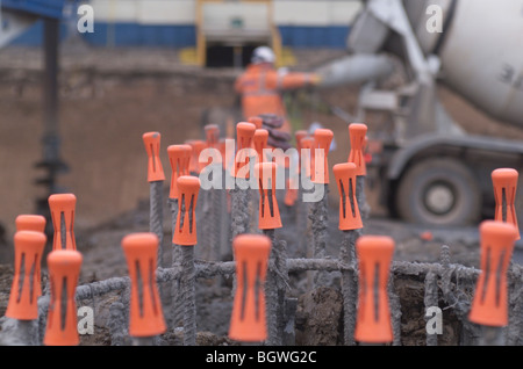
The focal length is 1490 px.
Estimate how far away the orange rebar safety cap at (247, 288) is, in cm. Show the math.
Endpoints: (252, 234), (247, 342)
Actual size ≈ 26.9 cm
Size in pixels = √((252 - 247)² + (342 - 234)²) = 108 px
Depth = focal length · actual size / size in pixels = 1490 · 26.9 / 108 = 371.1 cm
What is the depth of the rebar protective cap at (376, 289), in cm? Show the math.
Endpoints: (375, 235), (373, 344)
Actual size ≈ 27.2 cm
Size in pixels = √((375 - 373)² + (344 - 235)²) = 109 px
Depth = focal length · actual size / size in pixels = 1490 · 27.2 / 109 = 371.8 cm
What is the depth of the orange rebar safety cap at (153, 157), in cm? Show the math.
Endpoints: (151, 131), (157, 181)
Actual size ≈ 21.9 cm
Size in pixels = √((157 - 151)² + (181 - 131)²) = 50 px
Depth = focal length · actual size / size in pixels = 1490 · 21.9 / 50 = 652.6 cm
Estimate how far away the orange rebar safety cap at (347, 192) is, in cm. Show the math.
Endpoints: (344, 162), (351, 230)
Actual size ≈ 24.0 cm
Size in pixels = √((351 - 344)² + (230 - 162)²) = 68 px
Depth = focal length · actual size / size in pixels = 1490 · 24.0 / 68 = 525.9 cm
